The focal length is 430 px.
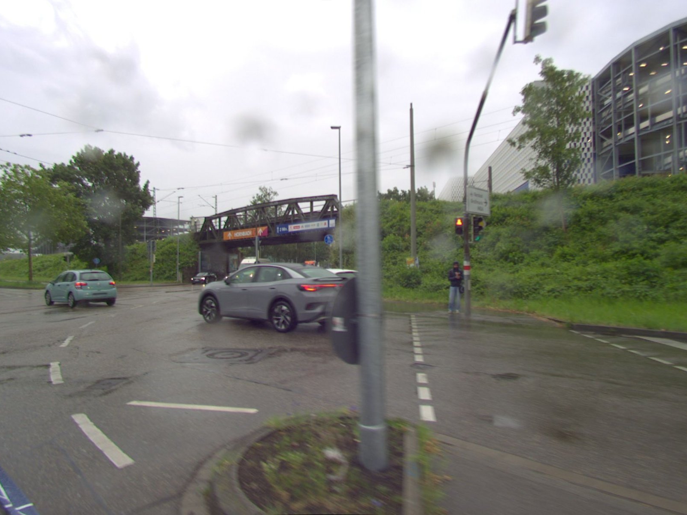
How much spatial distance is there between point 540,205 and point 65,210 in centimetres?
4636

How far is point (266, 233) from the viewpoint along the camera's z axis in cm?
4787

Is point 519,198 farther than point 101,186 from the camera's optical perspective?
No

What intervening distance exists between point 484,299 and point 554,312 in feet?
12.6

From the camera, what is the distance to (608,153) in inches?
2496

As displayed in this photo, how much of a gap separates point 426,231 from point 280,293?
1836 centimetres

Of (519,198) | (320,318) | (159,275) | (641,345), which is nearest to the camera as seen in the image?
(320,318)

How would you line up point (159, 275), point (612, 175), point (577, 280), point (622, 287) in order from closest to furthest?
point (622, 287), point (577, 280), point (159, 275), point (612, 175)

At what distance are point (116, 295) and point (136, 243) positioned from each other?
46.0 meters

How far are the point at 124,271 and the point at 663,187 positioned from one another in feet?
191

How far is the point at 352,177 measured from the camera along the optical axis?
286 cm

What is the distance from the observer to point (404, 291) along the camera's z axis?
19.9 metres

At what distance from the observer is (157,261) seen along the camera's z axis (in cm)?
5348

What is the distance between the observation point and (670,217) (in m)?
19.9

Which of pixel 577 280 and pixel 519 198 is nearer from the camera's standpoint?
pixel 577 280

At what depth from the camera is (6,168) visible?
141 ft

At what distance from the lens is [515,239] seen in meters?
23.4

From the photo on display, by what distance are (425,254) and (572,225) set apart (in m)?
7.76

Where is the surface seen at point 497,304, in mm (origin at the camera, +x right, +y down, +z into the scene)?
(5775, 1715, 16308)

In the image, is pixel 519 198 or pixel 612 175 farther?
pixel 612 175

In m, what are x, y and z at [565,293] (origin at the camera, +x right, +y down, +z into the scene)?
(8.01, 1.25, 15.74)

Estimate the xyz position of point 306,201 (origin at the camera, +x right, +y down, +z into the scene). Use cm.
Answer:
(-378, -556, 4392)

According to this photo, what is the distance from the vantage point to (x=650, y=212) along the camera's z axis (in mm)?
20973
